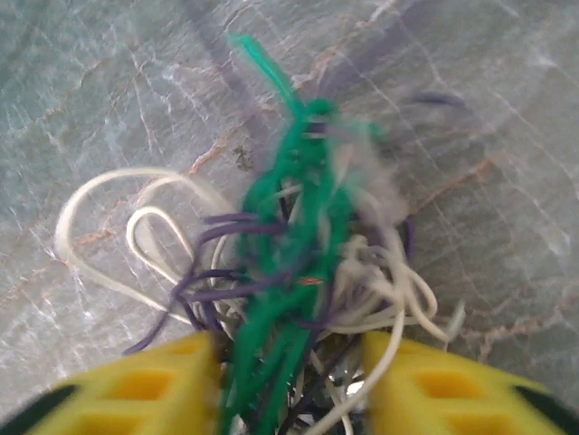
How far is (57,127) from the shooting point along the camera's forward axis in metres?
0.143

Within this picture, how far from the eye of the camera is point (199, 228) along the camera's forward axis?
0.120 m

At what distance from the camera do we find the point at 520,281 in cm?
8.5

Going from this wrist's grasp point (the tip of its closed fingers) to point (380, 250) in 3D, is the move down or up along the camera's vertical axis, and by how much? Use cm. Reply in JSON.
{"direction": "up", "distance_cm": 2.6}

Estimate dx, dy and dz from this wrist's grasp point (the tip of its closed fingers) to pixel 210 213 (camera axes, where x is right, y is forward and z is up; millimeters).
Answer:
(-28, 25, 36)

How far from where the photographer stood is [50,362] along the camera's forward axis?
15.9 centimetres

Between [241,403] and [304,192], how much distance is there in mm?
52

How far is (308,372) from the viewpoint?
0.094 metres

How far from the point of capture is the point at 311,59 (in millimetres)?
100

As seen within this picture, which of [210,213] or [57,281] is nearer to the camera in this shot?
[210,213]

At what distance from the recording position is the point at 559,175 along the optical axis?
0.080 m

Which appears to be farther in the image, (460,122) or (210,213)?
(210,213)

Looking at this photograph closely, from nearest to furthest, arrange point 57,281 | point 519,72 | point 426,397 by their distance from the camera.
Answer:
point 426,397 → point 519,72 → point 57,281

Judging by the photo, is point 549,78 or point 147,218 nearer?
point 549,78

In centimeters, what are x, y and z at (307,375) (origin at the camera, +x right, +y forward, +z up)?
(0.4, 9.4, -4.3)

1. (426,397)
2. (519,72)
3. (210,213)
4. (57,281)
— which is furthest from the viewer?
(57,281)

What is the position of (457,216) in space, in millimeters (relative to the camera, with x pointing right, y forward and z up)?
(42, 89, 0)

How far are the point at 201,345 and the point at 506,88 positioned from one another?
0.093 metres

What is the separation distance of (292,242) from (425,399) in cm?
4.1

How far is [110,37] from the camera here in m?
0.127

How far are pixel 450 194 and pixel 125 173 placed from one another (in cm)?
11.1

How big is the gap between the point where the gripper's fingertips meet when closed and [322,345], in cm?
0.8

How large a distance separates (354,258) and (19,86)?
16.0cm

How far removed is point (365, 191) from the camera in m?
0.095

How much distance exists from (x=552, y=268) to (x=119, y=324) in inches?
5.72

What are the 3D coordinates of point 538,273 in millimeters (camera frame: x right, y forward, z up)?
(59, 84, -14)

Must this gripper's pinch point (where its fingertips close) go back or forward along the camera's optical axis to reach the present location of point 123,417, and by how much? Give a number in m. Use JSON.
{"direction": "back", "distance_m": 0.035}
